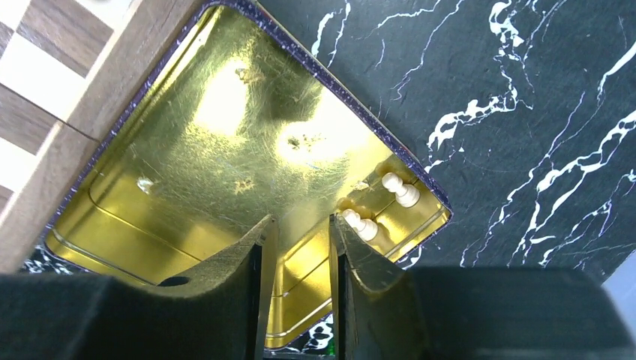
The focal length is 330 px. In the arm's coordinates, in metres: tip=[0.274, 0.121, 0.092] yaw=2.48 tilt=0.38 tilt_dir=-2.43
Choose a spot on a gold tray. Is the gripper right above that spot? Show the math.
Gold tray: pixel (241, 145)
Where the gripper would land: (296, 154)
Gap right in the picture ≈ -0.034 m
Gap up in the picture ≈ 0.008 m
Picture right, in the arm's axes = (cos(yaw), sin(yaw)) = (cos(2.48), sin(2.48)) = (-0.789, 0.614)
Picture up, in the arm's axes = (-sin(yaw), cos(yaw)) = (-0.614, -0.789)
Move = gap right × picture right + gap up × picture up = -0.034 × (-0.789, 0.614) + 0.008 × (-0.614, -0.789) = (0.022, -0.027) m
Target = tip + move = (0.274, 0.121) + (0.022, -0.027) = (0.296, 0.094) m
Length of the move = √(0.022² + (-0.027)²) = 0.035 m
Lined up (within 0.02 m)? 0.035 ≥ 0.02, so no
